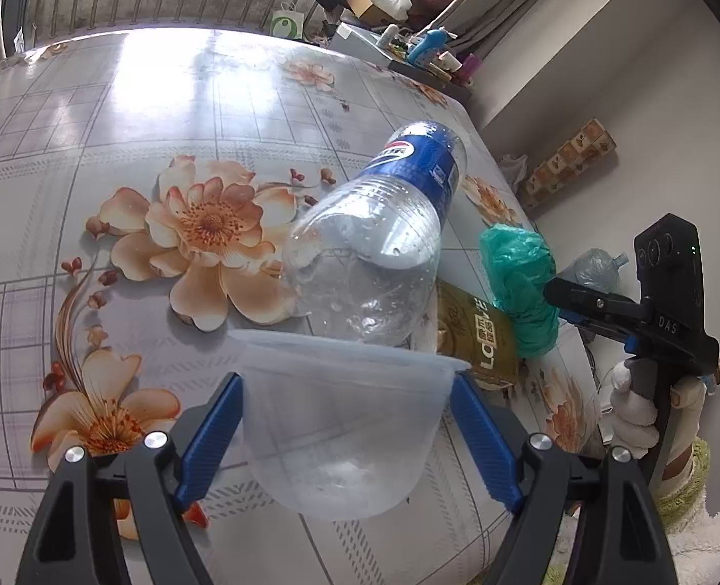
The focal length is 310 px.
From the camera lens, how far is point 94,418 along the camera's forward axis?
0.284 feet

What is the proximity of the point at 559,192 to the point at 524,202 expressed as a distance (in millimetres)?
269

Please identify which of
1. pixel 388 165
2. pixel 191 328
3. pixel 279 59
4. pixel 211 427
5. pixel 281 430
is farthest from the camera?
pixel 279 59

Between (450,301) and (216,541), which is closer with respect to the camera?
(216,541)

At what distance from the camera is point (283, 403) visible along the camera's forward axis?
0.098 metres

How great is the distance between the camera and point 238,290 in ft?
0.490

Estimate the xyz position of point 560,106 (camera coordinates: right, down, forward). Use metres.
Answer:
(1.070, -0.985, 1.171)

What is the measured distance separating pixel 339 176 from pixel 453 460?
8.49 inches

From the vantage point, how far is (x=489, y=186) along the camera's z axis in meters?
0.383

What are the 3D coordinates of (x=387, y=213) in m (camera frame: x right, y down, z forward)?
(0.012, -0.033, 0.126)

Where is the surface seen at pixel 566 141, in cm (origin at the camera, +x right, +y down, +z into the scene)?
(111.0, -80.9, 124.9)

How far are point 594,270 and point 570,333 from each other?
4.308ft

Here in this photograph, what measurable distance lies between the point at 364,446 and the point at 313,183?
17.7 cm

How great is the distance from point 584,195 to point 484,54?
37.57 inches

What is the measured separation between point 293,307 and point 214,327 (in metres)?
0.043

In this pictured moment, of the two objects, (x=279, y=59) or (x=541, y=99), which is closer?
(x=279, y=59)

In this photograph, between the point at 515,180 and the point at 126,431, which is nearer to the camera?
the point at 126,431

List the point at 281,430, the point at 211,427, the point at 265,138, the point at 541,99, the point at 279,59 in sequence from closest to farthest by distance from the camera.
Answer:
the point at 211,427
the point at 281,430
the point at 265,138
the point at 279,59
the point at 541,99

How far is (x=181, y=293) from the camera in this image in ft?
0.437

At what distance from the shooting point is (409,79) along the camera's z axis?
0.435m

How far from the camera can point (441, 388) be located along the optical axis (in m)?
0.104

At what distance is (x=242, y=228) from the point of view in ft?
0.548

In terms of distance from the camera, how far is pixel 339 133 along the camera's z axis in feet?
0.857
